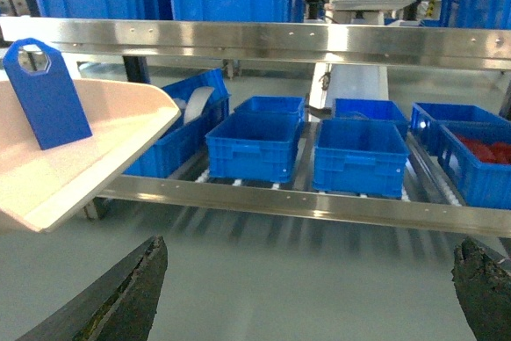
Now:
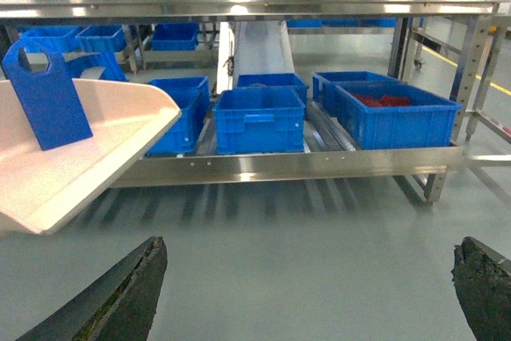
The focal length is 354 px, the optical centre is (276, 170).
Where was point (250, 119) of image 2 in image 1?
[351, 160]
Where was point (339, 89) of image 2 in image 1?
[444, 129]
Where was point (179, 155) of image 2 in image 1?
[275, 186]
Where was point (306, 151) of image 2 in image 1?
[404, 198]
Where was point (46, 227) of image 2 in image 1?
moved
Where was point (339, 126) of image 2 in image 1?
[439, 169]
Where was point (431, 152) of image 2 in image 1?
out of view
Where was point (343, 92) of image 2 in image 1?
[449, 135]
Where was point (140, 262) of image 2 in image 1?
on the gripper
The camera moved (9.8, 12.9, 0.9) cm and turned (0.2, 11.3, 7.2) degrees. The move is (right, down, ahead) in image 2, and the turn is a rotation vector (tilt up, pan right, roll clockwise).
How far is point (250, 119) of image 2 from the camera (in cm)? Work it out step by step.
Match in image 1: (351, 160)
Lens distortion: small
With the camera's turn undone = (351, 160) rotated by (-0.2, -11.3, -7.2) degrees = (279, 157)
Parallax in y = 157 - 119 = 38 px
Pixels from centre = 157 - 170 = -13 px
Depth = (focal length · move down - pixels from centre · move ahead) / parallax = (354 · 12.9 - (-13) · 0.9) / 38 = (4566.6 - (-11.7)) / 38 = 4578.3 / 38 = 120.5 cm
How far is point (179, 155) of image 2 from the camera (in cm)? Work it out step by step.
Match in image 1: (275, 186)
Lens distortion: small
With the camera's turn undone = (275, 186) rotated by (-0.2, -11.3, -7.2) degrees = (207, 192)
Parallax in y = 192 - 155 = 37 px
Pixels from centre = 192 - 170 = 22 px
Depth = (focal length · move down - pixels from centre · move ahead) / parallax = (354 · 12.9 - 22 · 0.9) / 37 = (4566.6 - 19.8) / 37 = 4546.8 / 37 = 122.9 cm
